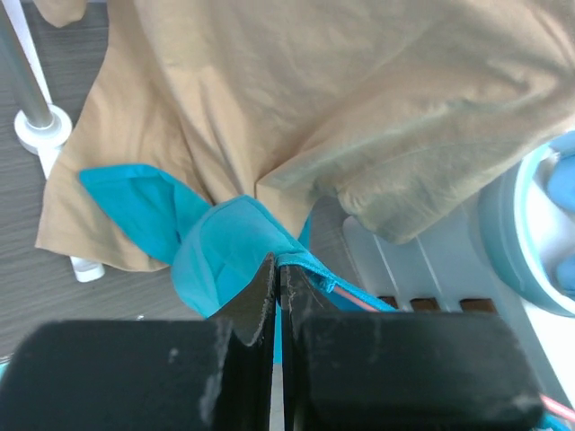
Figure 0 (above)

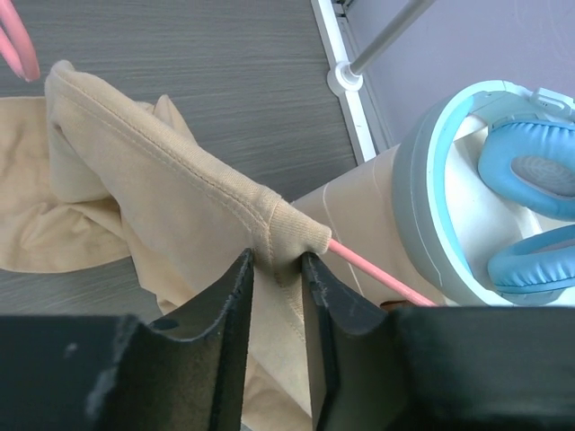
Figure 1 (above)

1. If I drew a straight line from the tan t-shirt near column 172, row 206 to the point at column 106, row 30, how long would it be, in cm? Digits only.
40.8
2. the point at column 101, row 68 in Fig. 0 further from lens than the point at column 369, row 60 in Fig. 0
Yes
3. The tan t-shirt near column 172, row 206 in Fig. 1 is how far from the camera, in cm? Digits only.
17.2
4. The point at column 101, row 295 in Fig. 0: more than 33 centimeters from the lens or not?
Yes
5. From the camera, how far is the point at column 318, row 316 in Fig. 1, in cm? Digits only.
8.7
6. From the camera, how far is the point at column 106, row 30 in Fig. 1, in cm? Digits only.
45.2
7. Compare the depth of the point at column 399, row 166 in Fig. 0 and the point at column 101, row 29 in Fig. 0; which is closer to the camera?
point at column 399, row 166 in Fig. 0
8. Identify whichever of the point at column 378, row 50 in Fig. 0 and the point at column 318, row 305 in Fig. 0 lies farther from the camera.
point at column 378, row 50 in Fig. 0
